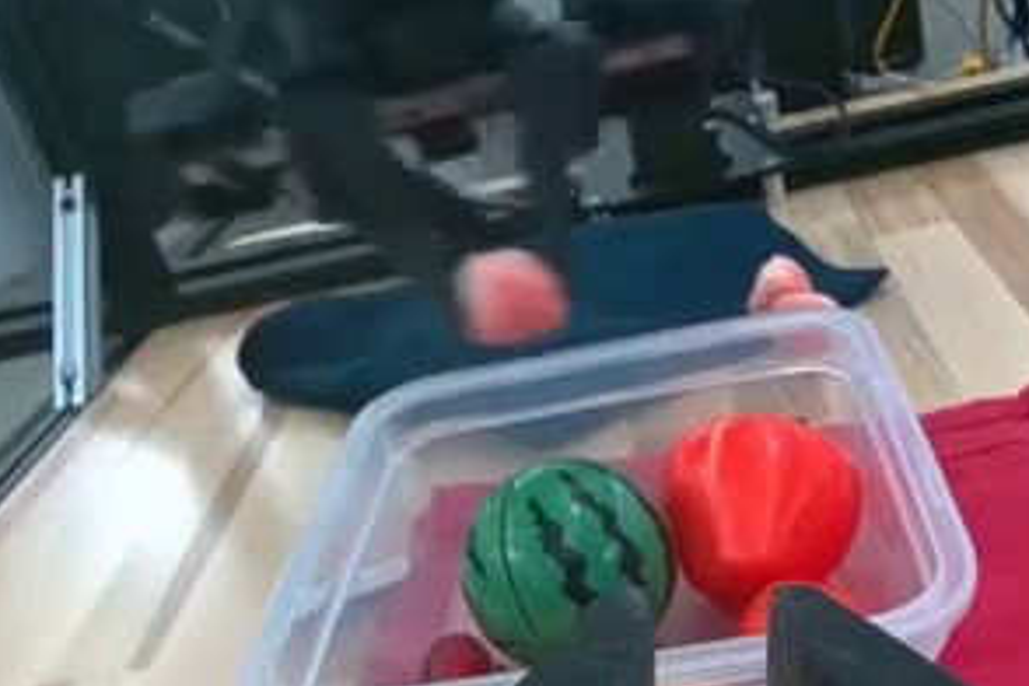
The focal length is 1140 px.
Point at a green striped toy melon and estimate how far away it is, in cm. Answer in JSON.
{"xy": [565, 537], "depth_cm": 31.0}
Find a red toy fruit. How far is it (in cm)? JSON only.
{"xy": [757, 484], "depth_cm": 32.5}
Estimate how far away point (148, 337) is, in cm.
72.7
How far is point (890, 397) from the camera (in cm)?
31.5
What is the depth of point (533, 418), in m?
0.381
